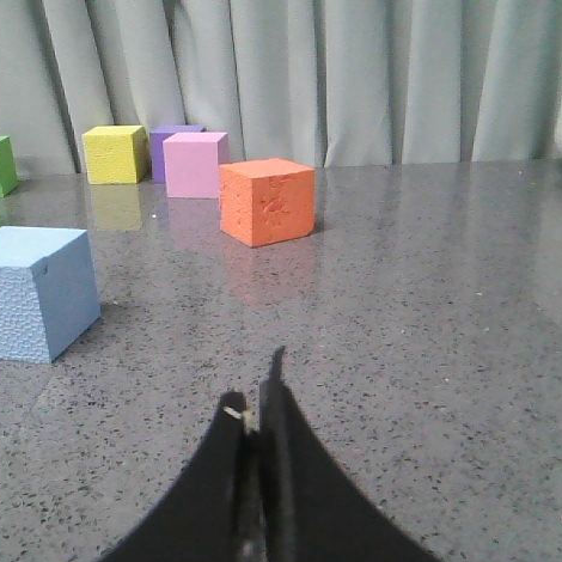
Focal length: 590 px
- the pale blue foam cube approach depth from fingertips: 196 millimeters.
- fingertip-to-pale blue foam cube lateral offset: Left 126 millimeters.
